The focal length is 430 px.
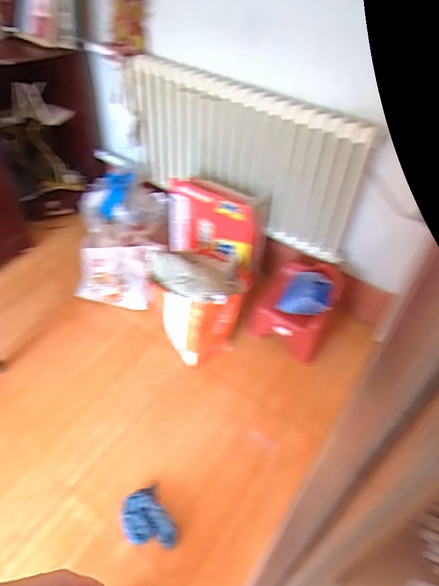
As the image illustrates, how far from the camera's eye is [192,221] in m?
1.639

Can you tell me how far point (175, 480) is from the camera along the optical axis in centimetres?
137.2

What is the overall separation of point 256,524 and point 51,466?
0.670 metres

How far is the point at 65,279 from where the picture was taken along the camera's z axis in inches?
73.48

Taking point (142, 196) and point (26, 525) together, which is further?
point (142, 196)

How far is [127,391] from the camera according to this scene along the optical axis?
5.097 feet

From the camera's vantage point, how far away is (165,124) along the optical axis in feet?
5.312

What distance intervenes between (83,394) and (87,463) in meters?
0.251

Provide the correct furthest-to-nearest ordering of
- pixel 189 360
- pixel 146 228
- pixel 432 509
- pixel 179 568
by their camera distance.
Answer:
pixel 146 228 > pixel 189 360 > pixel 179 568 > pixel 432 509

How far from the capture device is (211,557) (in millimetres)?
1219

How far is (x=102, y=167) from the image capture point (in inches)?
80.03

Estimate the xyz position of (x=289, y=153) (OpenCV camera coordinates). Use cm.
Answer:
(22.9, -45.8, 142.1)

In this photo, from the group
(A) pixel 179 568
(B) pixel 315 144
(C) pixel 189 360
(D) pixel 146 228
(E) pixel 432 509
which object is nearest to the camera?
(E) pixel 432 509

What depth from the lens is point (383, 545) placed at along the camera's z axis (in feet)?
1.515

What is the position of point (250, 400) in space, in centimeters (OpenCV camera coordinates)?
(10.8, 37.5, 152.0)

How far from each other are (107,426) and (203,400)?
340 millimetres

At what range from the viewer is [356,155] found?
1.322m

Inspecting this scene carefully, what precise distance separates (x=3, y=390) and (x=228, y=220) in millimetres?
1004

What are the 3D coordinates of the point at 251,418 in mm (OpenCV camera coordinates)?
(109, 428, 1483)

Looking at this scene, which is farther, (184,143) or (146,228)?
(146,228)

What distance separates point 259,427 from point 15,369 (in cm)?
90.7

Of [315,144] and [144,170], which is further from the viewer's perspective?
[144,170]

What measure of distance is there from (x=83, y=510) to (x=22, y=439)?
12.91 inches
